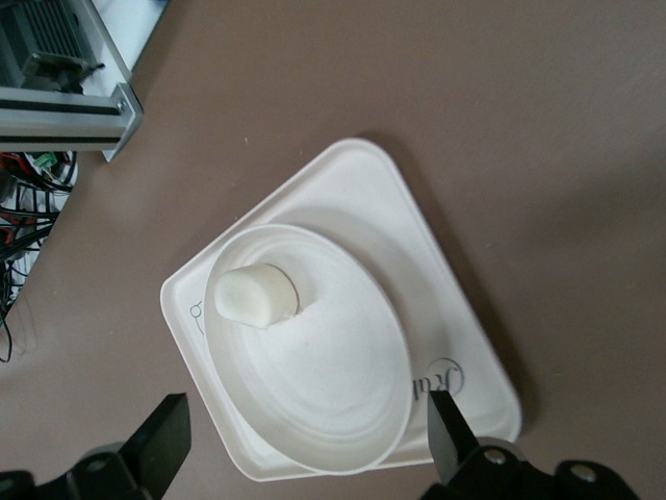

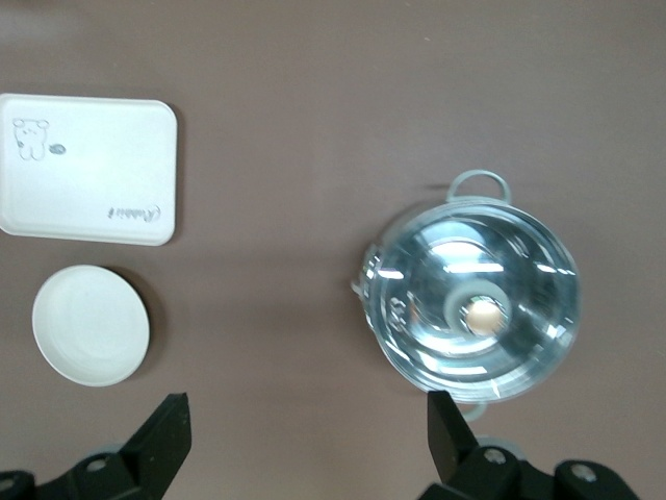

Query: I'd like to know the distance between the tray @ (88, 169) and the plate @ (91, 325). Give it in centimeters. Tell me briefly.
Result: It's about 25.5 cm.
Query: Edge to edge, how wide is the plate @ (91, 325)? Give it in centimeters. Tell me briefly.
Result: Best guess: 19.3 cm.
